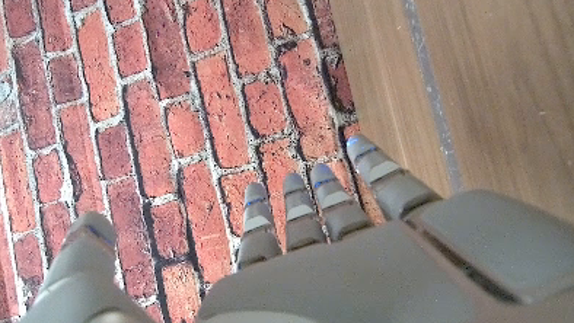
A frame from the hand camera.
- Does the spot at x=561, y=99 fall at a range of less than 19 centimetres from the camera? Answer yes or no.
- Yes
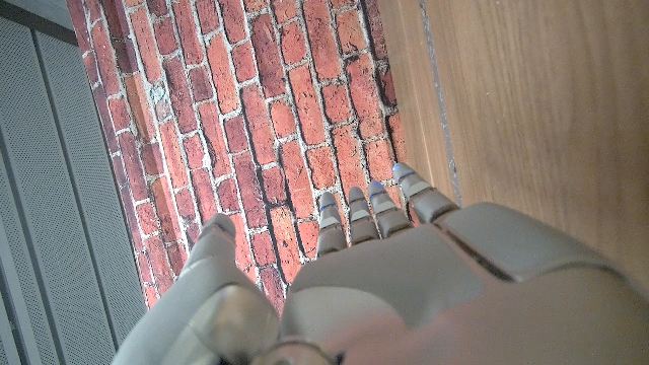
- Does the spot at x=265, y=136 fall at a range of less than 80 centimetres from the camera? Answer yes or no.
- Yes
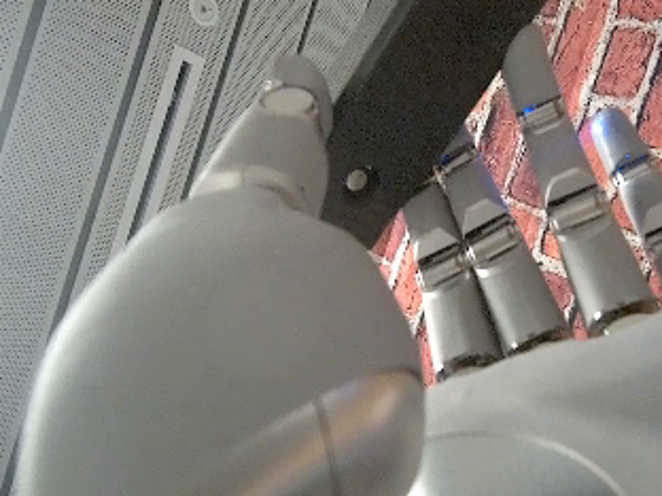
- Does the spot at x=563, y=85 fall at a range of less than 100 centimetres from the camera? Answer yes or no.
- Yes
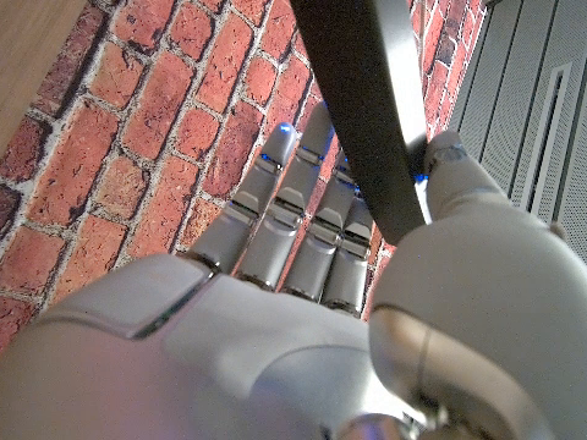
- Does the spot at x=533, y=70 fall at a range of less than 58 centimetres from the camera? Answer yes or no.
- No
